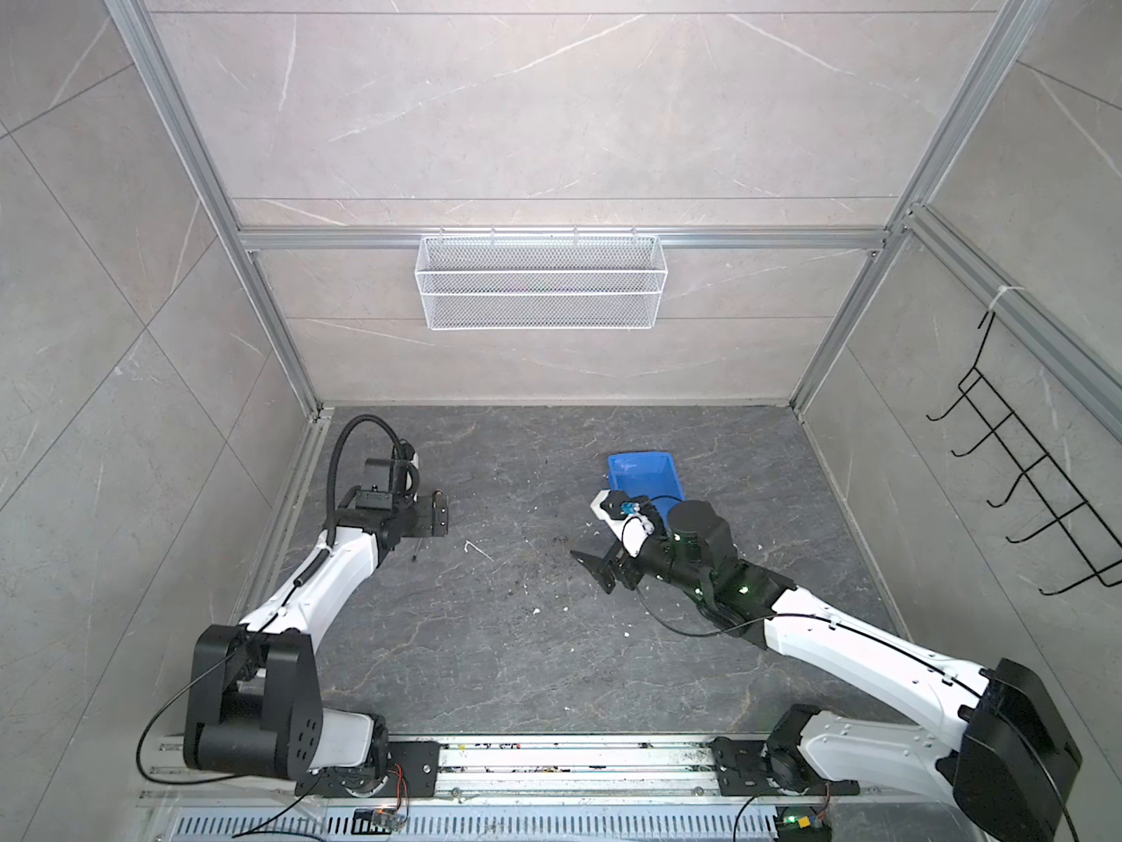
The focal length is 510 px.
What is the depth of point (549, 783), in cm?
74.4
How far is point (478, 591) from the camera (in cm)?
93.4
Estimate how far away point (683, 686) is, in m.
0.831
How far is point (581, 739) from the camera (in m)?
0.783
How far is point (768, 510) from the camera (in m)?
1.051
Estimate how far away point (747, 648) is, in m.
0.870
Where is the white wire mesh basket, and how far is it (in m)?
(575, 289), 0.901 m
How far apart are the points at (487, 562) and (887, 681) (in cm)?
64.6
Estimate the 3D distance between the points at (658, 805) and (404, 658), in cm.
44.4
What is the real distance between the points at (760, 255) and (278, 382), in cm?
104.2
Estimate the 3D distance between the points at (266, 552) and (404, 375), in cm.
48.1
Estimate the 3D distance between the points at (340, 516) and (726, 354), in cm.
91.4
